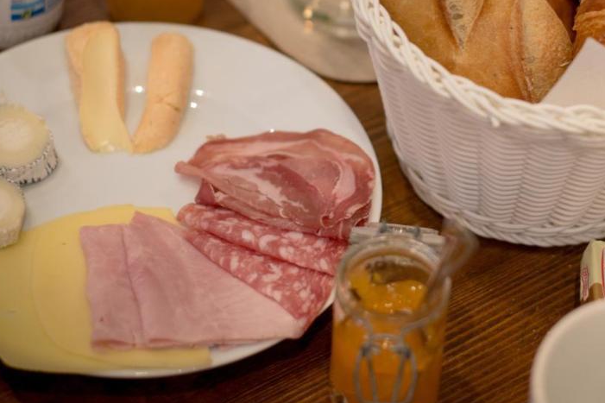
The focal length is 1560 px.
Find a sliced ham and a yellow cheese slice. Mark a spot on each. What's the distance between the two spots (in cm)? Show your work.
Sliced ham: at (169, 292), depth ≈ 68.5 cm
Yellow cheese slice: at (59, 302), depth ≈ 68.0 cm
Gap in the image plane ≈ 4.7 cm
Depth gap = 68.5 - 68.0 = 0.5 cm
Distance = √(gap in the image plane² + depth gap²) = √(4.7² + 0.5²) = 4.7 cm
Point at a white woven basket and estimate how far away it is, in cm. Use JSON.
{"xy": [551, 141], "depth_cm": 66.4}
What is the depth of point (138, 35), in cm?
80.9
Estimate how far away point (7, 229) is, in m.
0.697
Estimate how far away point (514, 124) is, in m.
0.653
